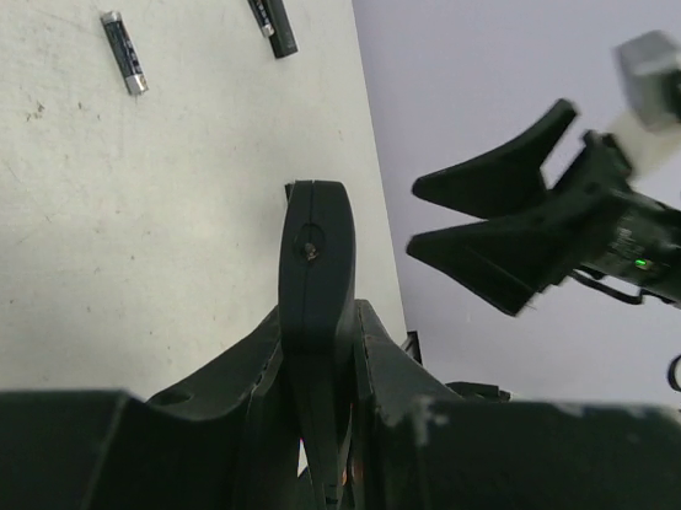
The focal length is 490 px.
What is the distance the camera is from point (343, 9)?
0.735 metres

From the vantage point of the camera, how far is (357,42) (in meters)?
0.789

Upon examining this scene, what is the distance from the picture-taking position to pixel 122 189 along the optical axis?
0.255 metres

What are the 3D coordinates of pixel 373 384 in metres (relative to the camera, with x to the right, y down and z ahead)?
(0.006, 0.022, 0.082)

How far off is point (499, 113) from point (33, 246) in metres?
0.707

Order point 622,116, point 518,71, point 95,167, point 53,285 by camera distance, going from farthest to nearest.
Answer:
point 518,71, point 622,116, point 95,167, point 53,285

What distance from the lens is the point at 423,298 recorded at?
2.724 ft

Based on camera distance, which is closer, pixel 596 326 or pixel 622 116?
pixel 622 116

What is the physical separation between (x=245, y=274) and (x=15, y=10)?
0.676 ft

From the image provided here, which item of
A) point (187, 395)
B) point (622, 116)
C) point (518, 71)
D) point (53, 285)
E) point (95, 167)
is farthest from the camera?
point (518, 71)

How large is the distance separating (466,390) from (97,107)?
1.444 ft

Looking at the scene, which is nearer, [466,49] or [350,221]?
[350,221]

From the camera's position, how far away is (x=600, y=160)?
0.273 m

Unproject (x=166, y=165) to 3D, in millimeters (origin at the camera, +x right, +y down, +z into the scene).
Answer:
(-106, -54, 293)

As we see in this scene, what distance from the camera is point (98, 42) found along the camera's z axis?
0.254 meters

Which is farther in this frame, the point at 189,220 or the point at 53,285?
the point at 189,220

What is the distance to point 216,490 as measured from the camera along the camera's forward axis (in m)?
0.058

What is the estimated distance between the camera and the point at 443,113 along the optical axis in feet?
2.579

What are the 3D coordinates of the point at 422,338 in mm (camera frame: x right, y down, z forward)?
(142, 145, 842)

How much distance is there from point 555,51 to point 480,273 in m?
0.582

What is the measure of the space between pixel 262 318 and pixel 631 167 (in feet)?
0.879

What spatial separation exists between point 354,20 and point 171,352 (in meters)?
0.696

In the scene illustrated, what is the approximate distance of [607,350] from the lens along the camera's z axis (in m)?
0.745
